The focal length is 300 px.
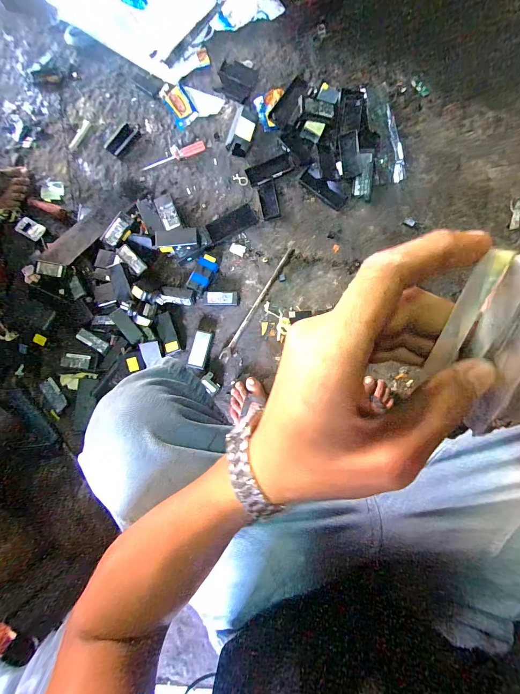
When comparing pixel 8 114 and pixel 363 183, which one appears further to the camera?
pixel 8 114

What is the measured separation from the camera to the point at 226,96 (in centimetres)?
83.4

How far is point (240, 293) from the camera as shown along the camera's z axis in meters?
0.765

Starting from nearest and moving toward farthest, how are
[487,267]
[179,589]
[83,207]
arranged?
[487,267] < [179,589] < [83,207]

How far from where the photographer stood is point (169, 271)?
0.745 metres

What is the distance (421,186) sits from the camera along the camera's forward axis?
0.759m

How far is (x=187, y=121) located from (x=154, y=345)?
24.80 inches

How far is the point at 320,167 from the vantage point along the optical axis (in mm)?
768

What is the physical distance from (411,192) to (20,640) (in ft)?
3.790

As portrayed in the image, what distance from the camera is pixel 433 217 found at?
2.454ft

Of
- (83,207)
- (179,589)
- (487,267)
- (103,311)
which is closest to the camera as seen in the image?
(487,267)

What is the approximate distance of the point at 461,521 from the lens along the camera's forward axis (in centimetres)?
30.8

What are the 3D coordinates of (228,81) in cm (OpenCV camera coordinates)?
(-8.9, -73.9, 84.4)

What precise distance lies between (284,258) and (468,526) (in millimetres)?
632

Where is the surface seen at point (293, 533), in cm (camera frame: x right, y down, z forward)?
(3.5, 19.5, 31.6)

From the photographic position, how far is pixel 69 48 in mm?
871

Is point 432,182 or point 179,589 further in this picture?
point 432,182

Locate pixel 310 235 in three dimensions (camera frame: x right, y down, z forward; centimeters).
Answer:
(12.7, -28.2, 76.7)

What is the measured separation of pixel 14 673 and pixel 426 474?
2.150ft

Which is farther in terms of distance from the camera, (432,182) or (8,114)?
(8,114)

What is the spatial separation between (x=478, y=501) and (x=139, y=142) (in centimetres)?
105.5

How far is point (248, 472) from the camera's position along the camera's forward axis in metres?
0.169

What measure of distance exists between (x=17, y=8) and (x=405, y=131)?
119.2cm
